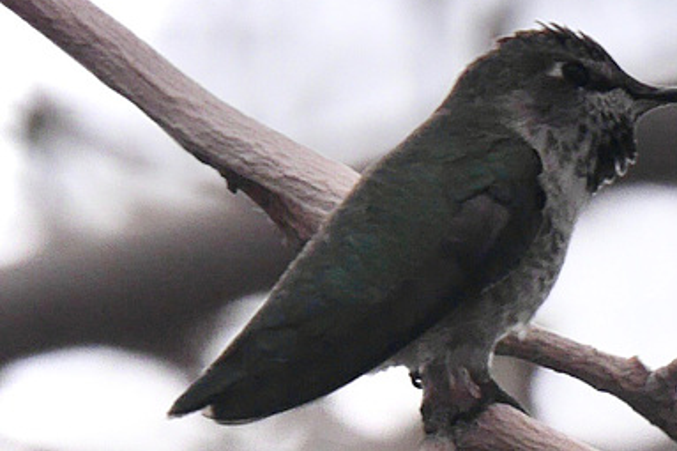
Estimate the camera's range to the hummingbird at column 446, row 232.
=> Roughly 23.7 cm
